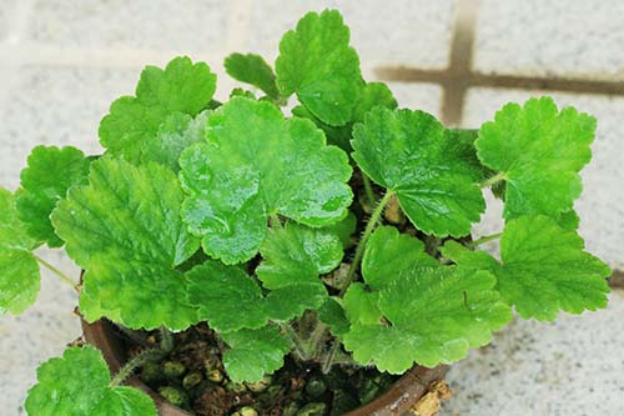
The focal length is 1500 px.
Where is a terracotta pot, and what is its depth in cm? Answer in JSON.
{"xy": [375, 407], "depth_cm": 48.6}
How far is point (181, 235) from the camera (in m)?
0.46
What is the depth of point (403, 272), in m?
0.46
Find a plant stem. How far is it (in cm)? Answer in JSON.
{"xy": [365, 240], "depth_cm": 49.7}
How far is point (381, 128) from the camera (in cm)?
48.2
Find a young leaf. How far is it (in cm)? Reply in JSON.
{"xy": [260, 178], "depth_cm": 46.5}
